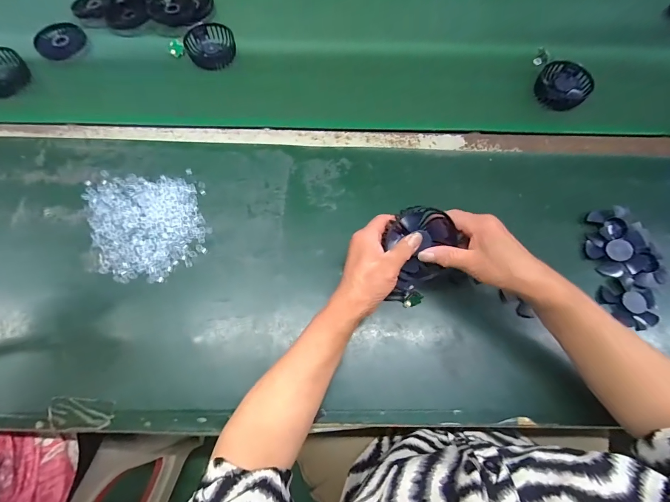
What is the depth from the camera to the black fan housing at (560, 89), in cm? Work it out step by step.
Opposite edges: (533, 85), (594, 85)
Physical size across the view: about 11.3 cm
Size in the image = 594 - 533 = 61 px
Focal length: about 320 px
Distance = focal length * physical size / size in the image = 320 * 11.3 / 61 = 59.3 cm
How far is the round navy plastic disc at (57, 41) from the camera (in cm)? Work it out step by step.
Opposite edges: (33, 41), (87, 41)
Physical size across the view: about 10.2 cm
Size in the image = 87 - 33 = 54 px
Distance = focal length * physical size / size in the image = 320 * 10.2 / 54 = 60.4 cm
